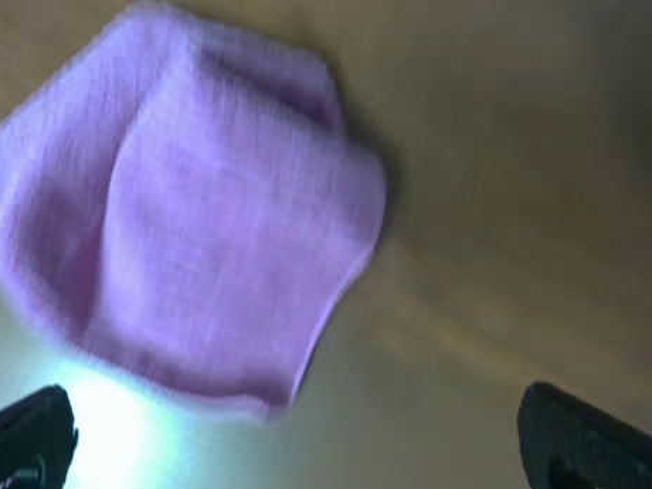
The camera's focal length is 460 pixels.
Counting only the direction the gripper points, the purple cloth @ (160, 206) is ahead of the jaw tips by 150 millimeters.
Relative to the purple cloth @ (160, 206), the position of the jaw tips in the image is lower.
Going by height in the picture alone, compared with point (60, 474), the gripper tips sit higher.
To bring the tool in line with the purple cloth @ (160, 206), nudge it left.
